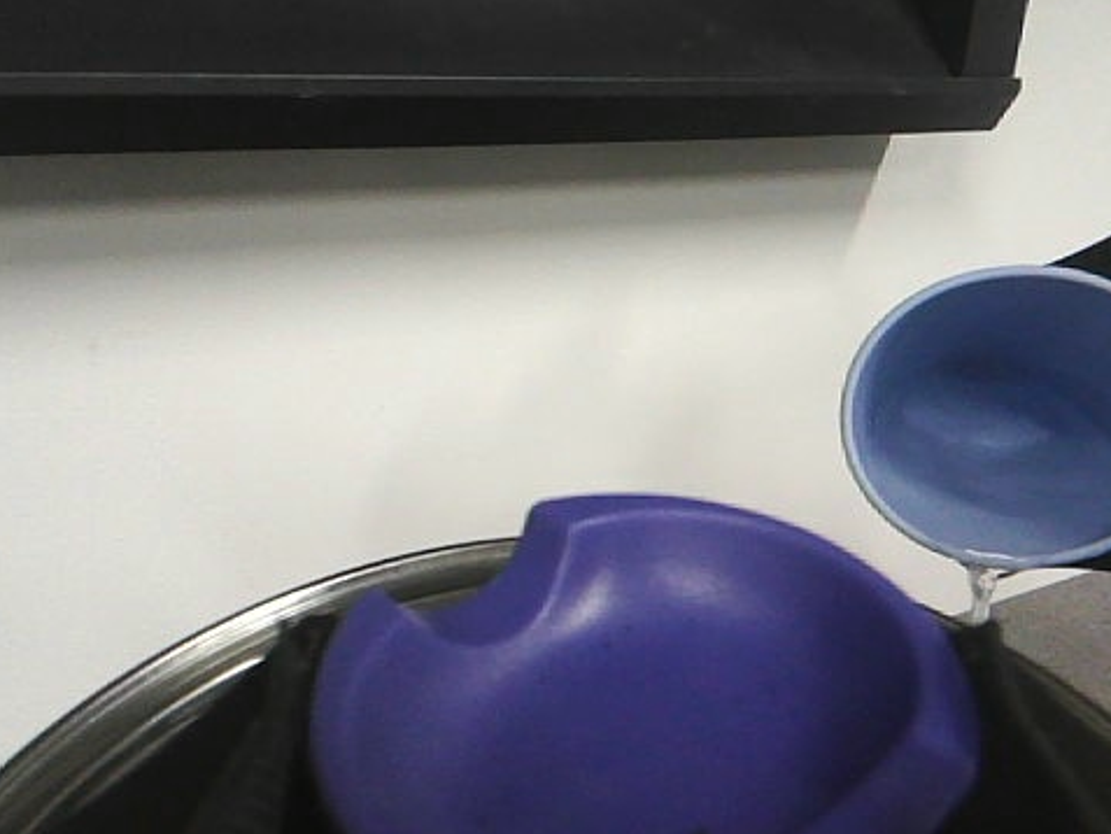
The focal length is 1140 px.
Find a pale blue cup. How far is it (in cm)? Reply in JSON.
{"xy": [1025, 406], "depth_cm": 32.9}
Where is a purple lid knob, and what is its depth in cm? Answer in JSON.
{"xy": [674, 751], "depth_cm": 10.5}
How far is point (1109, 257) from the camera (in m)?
0.310
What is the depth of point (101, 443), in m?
0.410
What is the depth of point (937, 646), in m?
0.105
